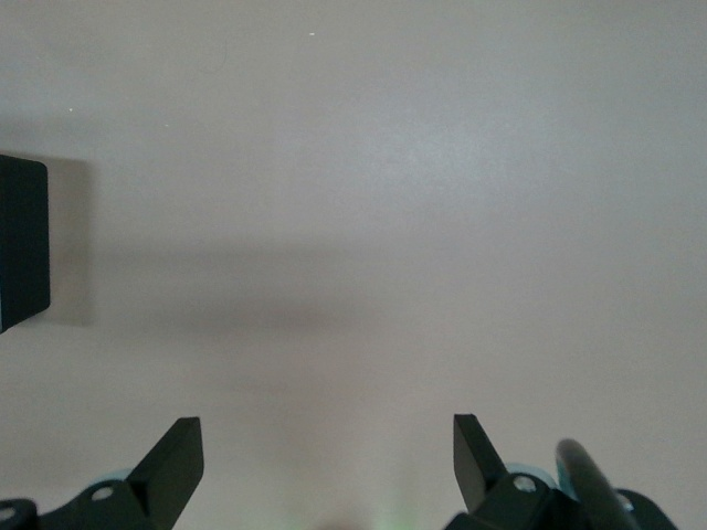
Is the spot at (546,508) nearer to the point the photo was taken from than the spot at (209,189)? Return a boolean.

True

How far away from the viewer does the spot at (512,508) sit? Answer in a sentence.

From the viewpoint of this photo, the spot at (512,508) is 9.5 centimeters away.

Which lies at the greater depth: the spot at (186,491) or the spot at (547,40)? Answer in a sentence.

Comparing how far the spot at (186,491) and the spot at (547,40) are from the camera, the farther is the spot at (547,40).

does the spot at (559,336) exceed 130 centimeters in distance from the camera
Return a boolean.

False

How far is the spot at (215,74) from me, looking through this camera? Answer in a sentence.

The camera is separated from the spot at (215,74) by 58.6 centimeters.

